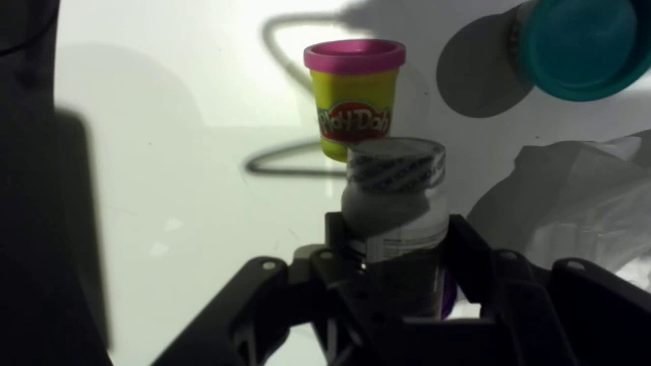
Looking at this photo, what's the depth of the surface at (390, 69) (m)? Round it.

0.17

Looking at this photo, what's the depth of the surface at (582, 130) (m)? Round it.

0.21

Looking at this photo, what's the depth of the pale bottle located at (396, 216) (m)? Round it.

0.14

